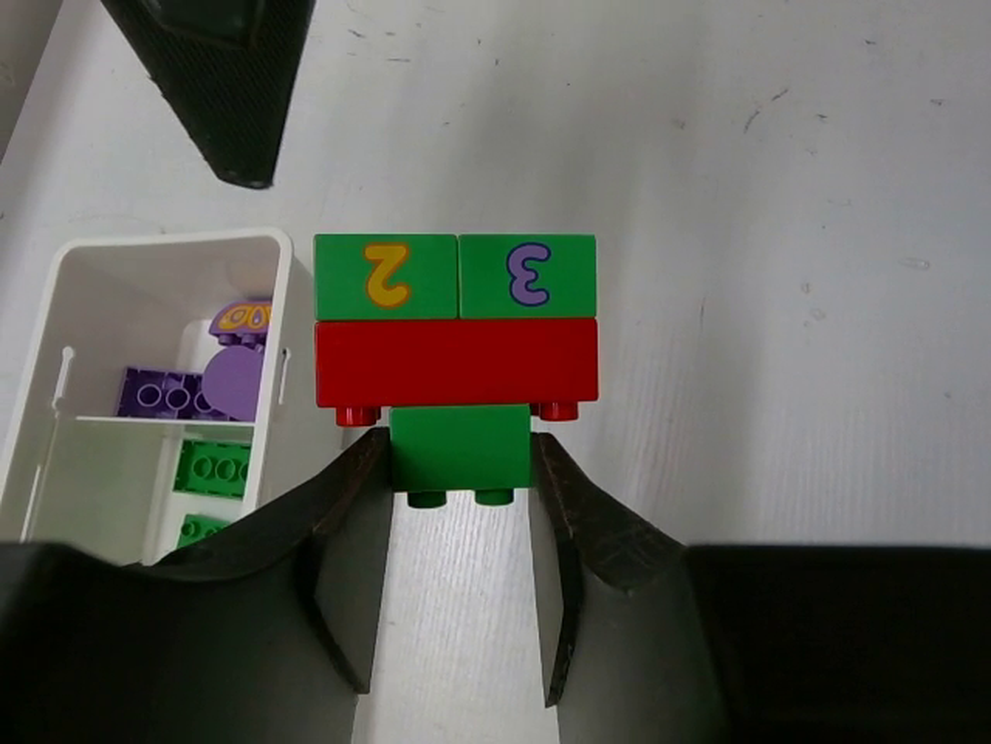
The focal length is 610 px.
Measured along its longest side, the small green brick seen at (511, 275) is about 3.1cm.
The breadth of the small green brick seen at (511, 275) is about 1.8cm.
In camera coordinates, the small green brick seen at (511, 275) has a depth of 13.7cm.
From the look of it, the lego seen at (542, 360) is 13.8cm from the camera.
